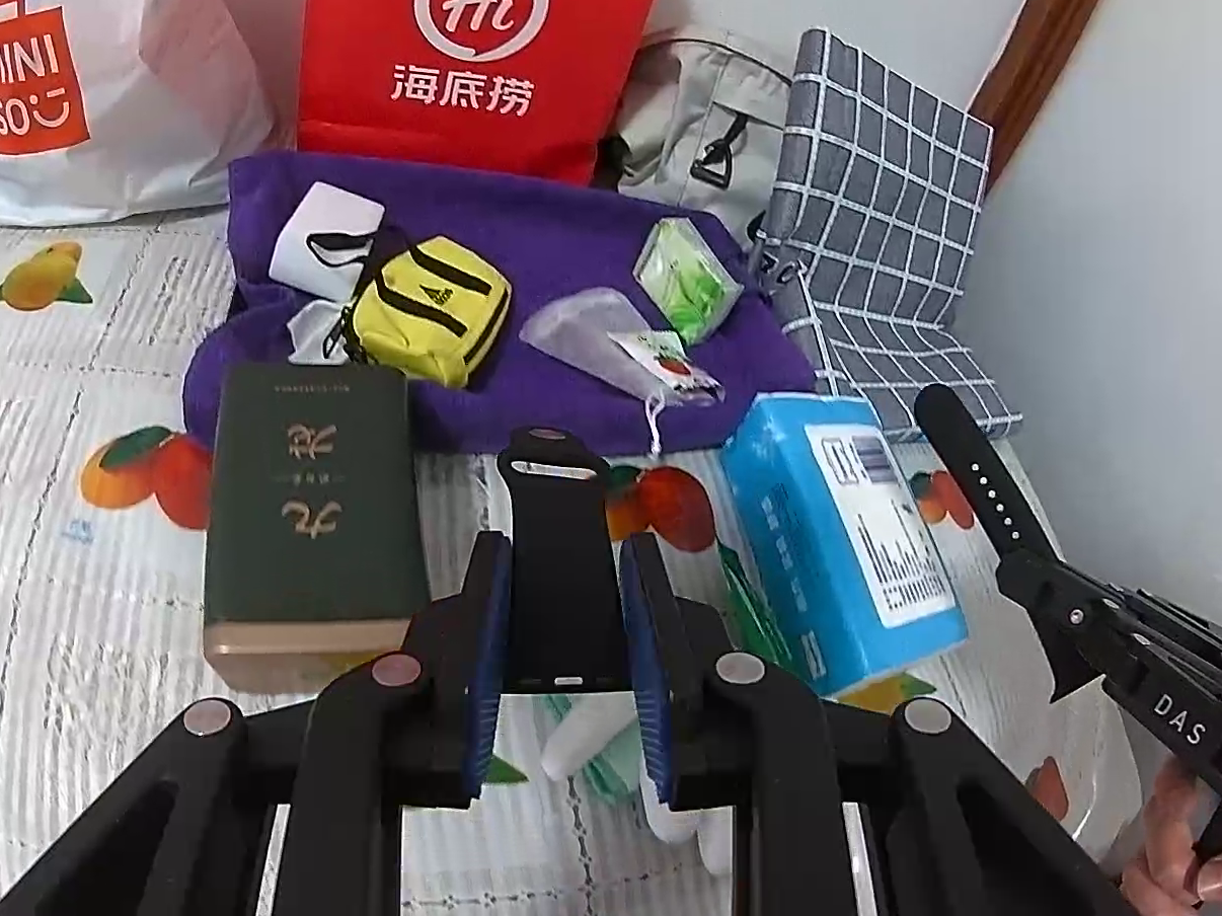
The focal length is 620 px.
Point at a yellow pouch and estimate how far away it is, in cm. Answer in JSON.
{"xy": [430, 313], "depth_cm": 31.1}
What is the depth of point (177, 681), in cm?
19.5
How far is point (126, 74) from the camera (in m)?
0.241
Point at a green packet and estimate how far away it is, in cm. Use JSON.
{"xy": [683, 277], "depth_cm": 39.9}
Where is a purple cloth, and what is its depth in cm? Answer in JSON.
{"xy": [559, 239], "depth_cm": 44.2}
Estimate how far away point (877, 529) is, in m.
0.278
